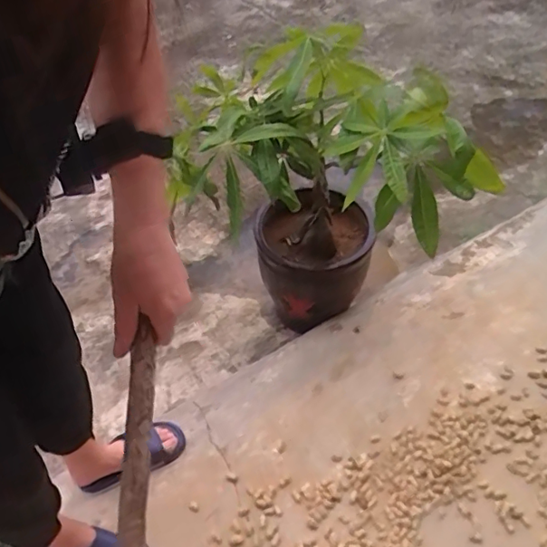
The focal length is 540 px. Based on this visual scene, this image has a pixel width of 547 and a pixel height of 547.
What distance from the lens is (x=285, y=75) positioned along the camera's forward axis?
118.4 cm

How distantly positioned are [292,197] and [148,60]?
0.655 m

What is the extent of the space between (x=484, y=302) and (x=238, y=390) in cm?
73.7

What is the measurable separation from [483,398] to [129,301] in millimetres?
1119

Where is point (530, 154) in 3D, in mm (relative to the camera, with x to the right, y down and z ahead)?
(984, -456, 2062)

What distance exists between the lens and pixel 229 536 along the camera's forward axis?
115.1 centimetres

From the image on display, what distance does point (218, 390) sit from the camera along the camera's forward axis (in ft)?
4.580

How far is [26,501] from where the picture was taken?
79.2 cm

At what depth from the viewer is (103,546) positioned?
1086 millimetres

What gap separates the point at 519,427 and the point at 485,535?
0.271m

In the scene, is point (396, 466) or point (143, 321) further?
point (396, 466)

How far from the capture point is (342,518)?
3.813 feet

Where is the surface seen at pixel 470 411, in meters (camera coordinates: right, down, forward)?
(0.488, 0.342, 1.334)

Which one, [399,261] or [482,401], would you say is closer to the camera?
[482,401]

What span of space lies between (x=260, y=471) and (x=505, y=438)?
0.592m

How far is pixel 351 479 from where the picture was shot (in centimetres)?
121.3

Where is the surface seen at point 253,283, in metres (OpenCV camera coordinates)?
(-0.068, 0.032, 1.798)

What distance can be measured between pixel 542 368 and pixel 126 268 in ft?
4.022

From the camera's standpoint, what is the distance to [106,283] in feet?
5.909

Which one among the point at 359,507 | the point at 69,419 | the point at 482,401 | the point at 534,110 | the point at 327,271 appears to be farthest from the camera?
the point at 534,110

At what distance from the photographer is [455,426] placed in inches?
50.96

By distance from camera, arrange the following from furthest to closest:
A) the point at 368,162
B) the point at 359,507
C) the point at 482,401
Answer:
the point at 482,401 > the point at 359,507 > the point at 368,162

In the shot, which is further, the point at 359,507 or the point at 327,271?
the point at 327,271
